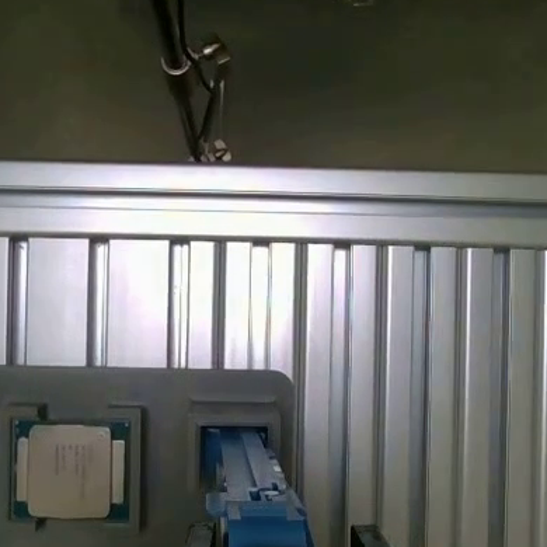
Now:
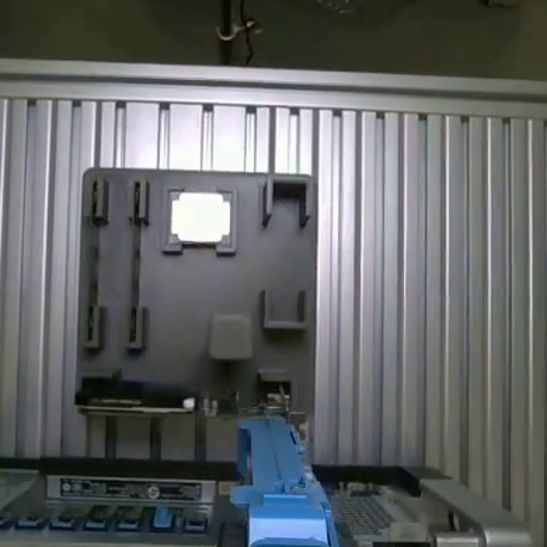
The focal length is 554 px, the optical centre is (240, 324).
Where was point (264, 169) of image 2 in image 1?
[204, 358]
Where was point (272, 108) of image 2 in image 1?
[219, 242]
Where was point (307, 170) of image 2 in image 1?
[285, 358]
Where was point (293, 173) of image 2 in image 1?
[258, 364]
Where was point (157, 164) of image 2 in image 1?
[7, 351]
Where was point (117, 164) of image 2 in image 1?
out of view
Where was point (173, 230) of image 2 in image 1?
[17, 495]
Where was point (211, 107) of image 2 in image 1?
[105, 240]
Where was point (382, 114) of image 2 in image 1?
[424, 247]
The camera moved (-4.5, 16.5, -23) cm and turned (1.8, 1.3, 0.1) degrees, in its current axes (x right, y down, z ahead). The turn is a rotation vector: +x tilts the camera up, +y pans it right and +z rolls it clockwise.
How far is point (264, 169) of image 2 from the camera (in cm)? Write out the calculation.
In image 1: (204, 358)
Lens distortion: small
With the camera's turn undone = (204, 358) rotated by (-1.8, -1.3, -0.1) degrees = (191, 376)
Shift in y = 376 - 169 = 207 px
Pixels from centre = 376 - 324 = 52 px
Depth = (focal length * move down - pixels from centre * move ahead) / shift = (554 * 16.5 - 52 * (-23)) / 207 = (9141 - (-1196)) / 207 = 10337 / 207 = 49.9 cm
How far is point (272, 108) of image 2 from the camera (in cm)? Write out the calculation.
In image 1: (219, 242)
Lens distortion: small
With the camera's turn undone = (219, 242) rotated by (-1.8, -1.3, -0.1) degrees = (206, 260)
Shift in y = 260 - 108 = 152 px
Pixels from centre = 260 - 324 = -64 px
Depth = (focal length * move down - pixels from centre * move ahead) / shift = (554 * 16.5 - (-64) * (-23)) / 152 = (9141 - 1472) / 152 = 7669 / 152 = 50.5 cm
